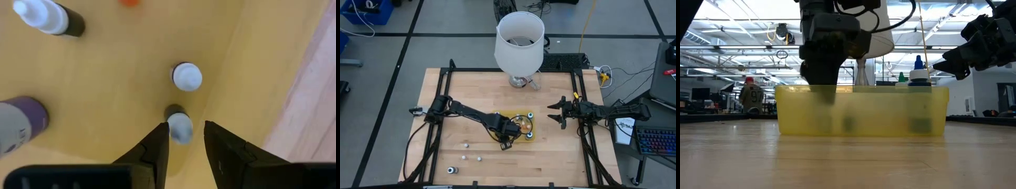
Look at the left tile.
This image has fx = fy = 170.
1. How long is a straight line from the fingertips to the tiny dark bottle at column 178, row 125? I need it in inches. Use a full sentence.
The tiny dark bottle at column 178, row 125 is located 0.2 in from the end effector's fingertips.
